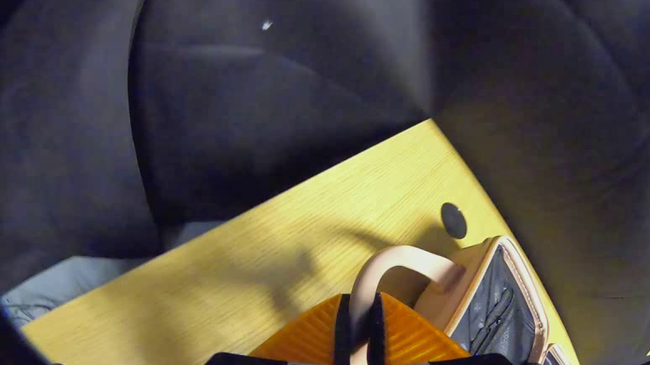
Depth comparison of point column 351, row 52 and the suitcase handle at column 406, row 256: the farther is point column 351, row 52.
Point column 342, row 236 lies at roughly 24.1 centimetres from the camera.
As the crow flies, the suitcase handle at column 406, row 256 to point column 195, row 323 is 16.2 centimetres.
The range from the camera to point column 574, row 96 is 15.6 centimetres.
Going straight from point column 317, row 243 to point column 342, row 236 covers 2.7 centimetres.
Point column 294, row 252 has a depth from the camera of 21.5 centimetres.
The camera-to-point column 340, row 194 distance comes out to 26.3 centimetres.
